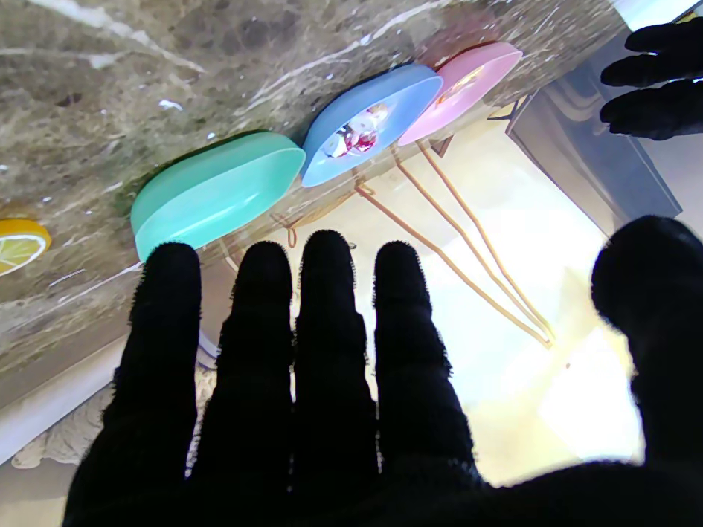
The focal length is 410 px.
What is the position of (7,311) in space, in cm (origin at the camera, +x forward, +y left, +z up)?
(27.1, 25.1, -3.5)

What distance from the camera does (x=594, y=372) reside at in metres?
0.84

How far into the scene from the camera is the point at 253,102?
8.98 inches

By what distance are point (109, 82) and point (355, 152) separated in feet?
0.82

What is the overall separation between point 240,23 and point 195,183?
9.4 centimetres

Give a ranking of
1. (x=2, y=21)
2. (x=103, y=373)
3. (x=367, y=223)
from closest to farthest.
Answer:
(x=2, y=21) → (x=103, y=373) → (x=367, y=223)

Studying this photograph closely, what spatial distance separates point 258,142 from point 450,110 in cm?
30.4

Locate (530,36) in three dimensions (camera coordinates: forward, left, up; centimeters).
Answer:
(45.2, -19.1, 24.5)

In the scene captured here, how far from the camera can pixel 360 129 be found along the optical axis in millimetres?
346

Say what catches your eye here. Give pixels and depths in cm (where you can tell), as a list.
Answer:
- blue dish (355, 106): 29.1 cm
- green dish (213, 192)

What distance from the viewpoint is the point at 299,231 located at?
2.250 ft

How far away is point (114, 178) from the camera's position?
0.680 ft

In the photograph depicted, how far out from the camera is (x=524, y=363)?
0.79m

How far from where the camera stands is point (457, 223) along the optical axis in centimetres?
81.3

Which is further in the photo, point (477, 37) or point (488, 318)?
point (488, 318)

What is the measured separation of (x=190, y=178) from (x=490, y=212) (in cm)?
72.4

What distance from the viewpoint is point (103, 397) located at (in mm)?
443

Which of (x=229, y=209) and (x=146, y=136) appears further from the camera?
(x=229, y=209)
